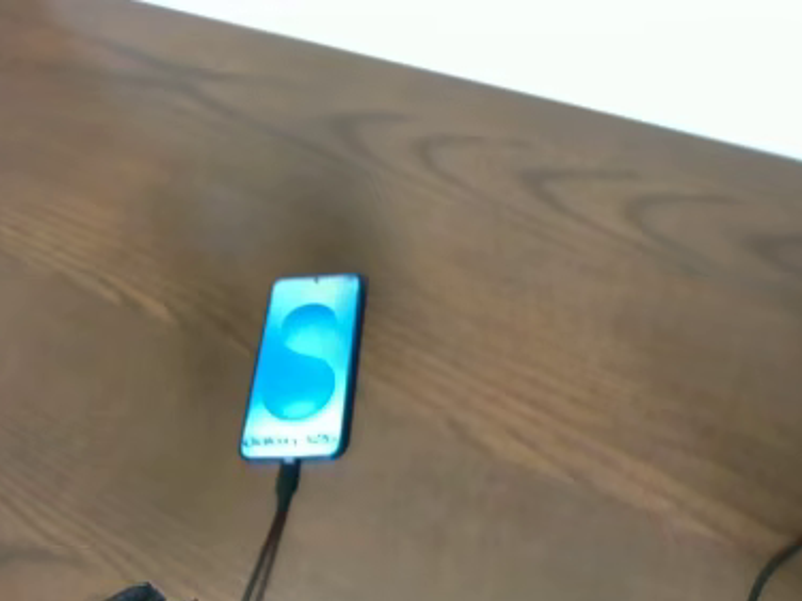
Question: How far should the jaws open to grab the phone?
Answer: about 77 mm

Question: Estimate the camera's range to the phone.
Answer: about 495 mm

